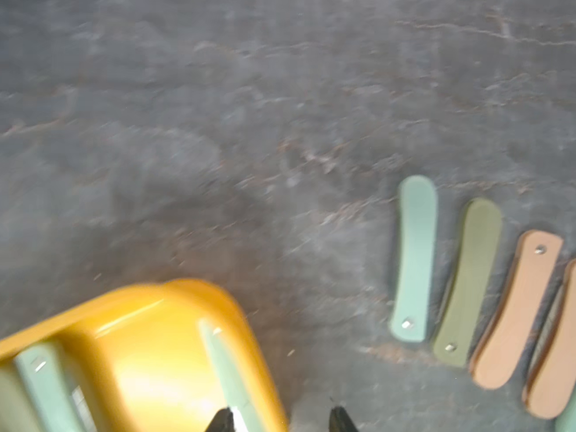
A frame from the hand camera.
The surface at (356,303) and the surface at (536,412) are 13 cm apart.
The distance of the surface at (379,276) from the surface at (495,32) is about 16 cm.
The surface at (536,412) has a depth from the camera of 19 cm.
Relative to the camera, the surface at (121,256) sits at a depth of 19 cm.
The camera sees the surface at (523,10) at a depth of 19 cm.
In this image, the depth of the surface at (379,276) is roughly 20 cm.
Between the surface at (121,256) and the surface at (309,419), the distance is 16 cm.
